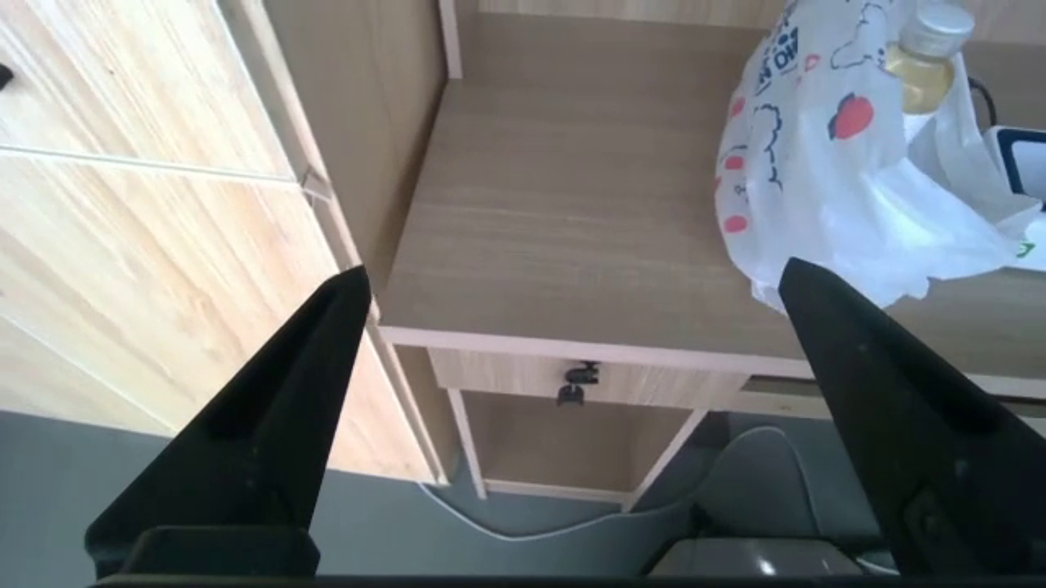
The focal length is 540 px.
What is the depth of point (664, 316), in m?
0.416
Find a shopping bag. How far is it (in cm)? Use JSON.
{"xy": [818, 164], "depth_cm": 32.9}
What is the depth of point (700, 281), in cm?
43.4
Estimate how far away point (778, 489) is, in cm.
99.7
